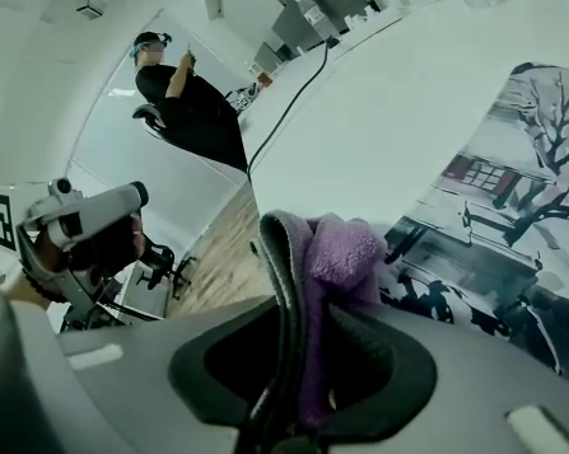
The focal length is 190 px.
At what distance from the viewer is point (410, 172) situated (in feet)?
0.382

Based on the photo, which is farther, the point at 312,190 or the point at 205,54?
the point at 205,54

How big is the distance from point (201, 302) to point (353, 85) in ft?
7.929

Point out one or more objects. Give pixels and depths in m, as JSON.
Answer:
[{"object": "purple fleecy cloth", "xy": [339, 258], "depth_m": 0.099}]

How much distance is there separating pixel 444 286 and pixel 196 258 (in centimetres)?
314.7

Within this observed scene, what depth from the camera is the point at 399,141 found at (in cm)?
13.4

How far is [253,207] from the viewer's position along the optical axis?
2.203 m

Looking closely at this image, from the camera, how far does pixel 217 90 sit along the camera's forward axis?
4.035ft

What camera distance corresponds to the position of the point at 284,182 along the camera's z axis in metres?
0.249

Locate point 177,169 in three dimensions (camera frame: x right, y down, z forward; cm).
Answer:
(-151.1, -76.0, 247.2)

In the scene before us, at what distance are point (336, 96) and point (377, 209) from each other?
244mm

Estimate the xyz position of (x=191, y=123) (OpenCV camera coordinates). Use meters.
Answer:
(-0.412, -0.430, 0.725)

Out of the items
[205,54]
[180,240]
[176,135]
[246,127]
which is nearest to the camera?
[176,135]

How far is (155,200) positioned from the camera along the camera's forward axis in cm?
261.6

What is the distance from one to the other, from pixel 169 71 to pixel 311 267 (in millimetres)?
1591

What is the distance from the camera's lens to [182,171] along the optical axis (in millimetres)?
2501

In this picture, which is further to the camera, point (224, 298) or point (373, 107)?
point (224, 298)

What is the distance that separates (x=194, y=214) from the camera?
291.0 centimetres
